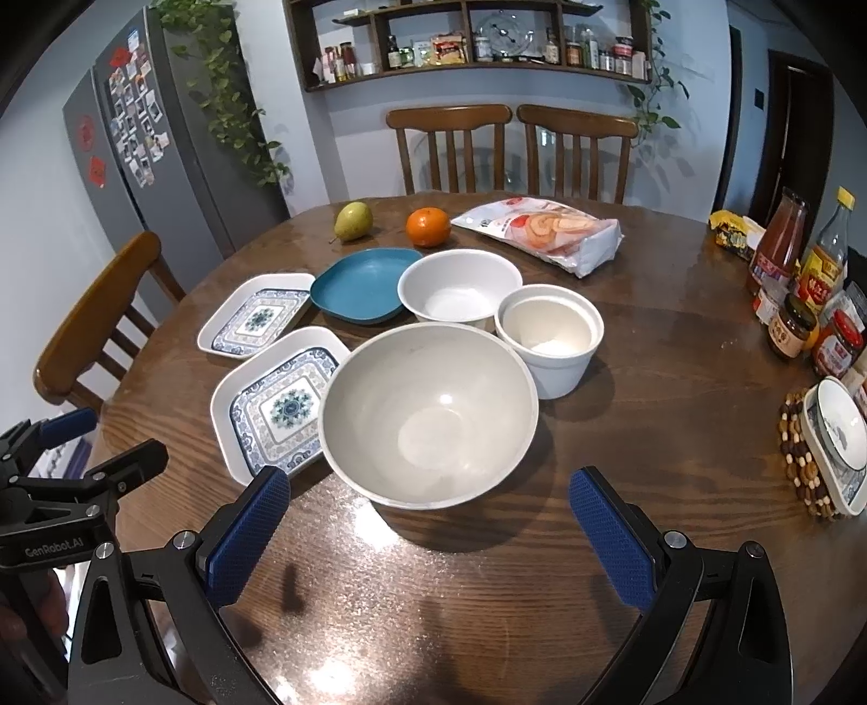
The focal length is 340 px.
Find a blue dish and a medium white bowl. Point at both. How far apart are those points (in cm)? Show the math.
Blue dish: pixel (356, 289), depth ≈ 38.9 cm
Medium white bowl: pixel (428, 415), depth ≈ 25.9 cm
Difference across the image ≈ 15.9 cm
Depth difference = 38.9 − 25.9 = 13.0 cm
Total distance = √(difference across the image² + depth difference²) = √(15.9² + 13.0²) = 20.5 cm
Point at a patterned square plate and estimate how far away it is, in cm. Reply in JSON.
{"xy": [266, 402], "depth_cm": 29.4}
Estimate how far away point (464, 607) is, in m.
0.171
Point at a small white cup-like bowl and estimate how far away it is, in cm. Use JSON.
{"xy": [552, 326], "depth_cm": 27.8}
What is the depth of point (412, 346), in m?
0.259
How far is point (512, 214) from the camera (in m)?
0.424
